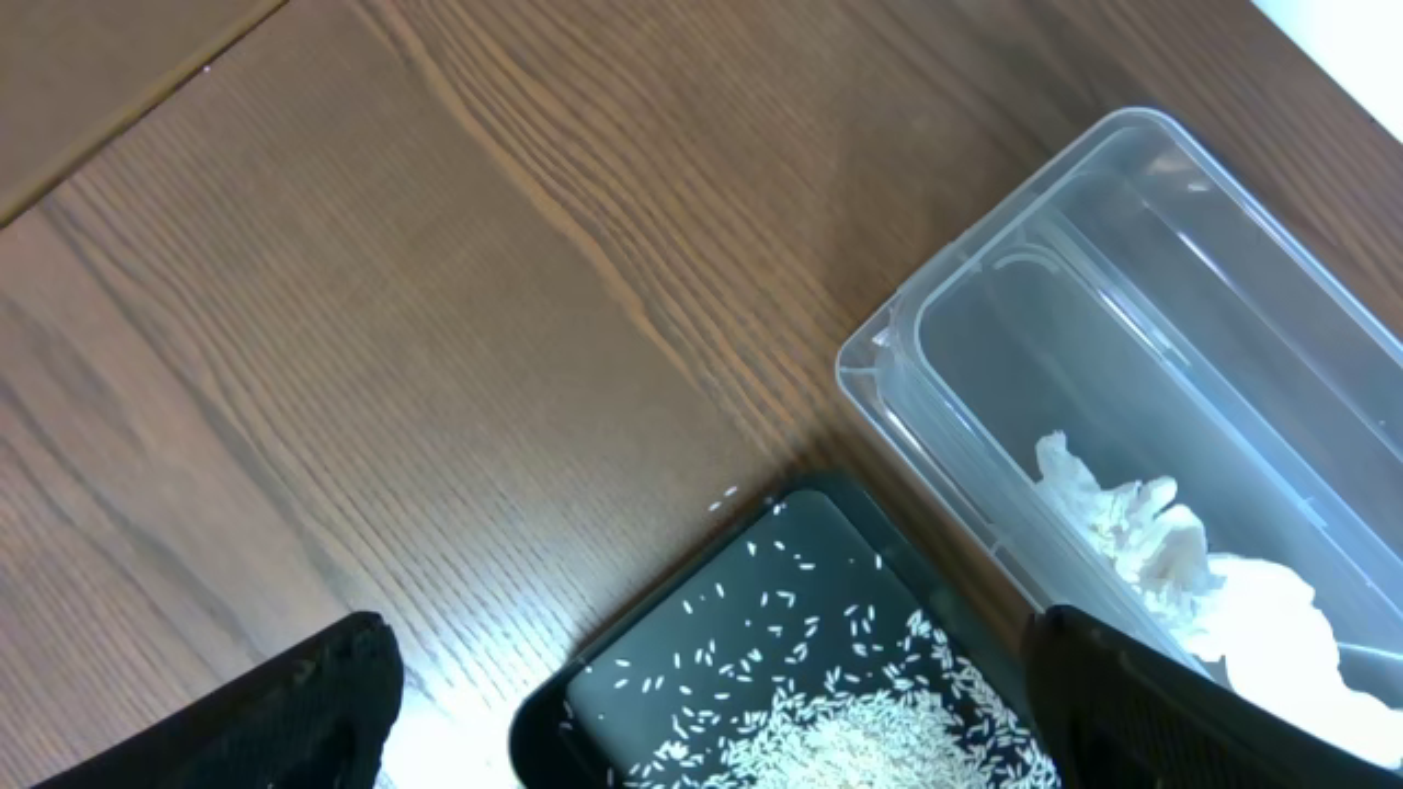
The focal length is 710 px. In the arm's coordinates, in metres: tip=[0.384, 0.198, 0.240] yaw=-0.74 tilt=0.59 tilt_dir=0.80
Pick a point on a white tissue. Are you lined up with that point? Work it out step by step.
White tissue: at (1230, 601)
Where the gripper would land: (693, 533)
Error right in the image: about 0.227 m
Error up in the image: about -0.025 m
Image right, in the arm's axes = (cos(yaw), sin(yaw)) = (cos(-0.74), sin(-0.74)) = (0.738, -0.674)
Image up, in the arm's axes = (-sin(yaw), cos(yaw)) = (0.674, 0.738)
Move = error right * image right + error up * image up = 0.227 * (0.738, -0.674) + (-0.025) * (0.674, 0.738) = (0.151, -0.171) m
Target = tip + move = (0.384, 0.198) + (0.151, -0.171) = (0.535, 0.027) m
Distance to move = sqrt(0.151^2 + (-0.171)^2) = 0.228 m
Lined up (within 0.02 m)? 0.228 >= 0.02, so no
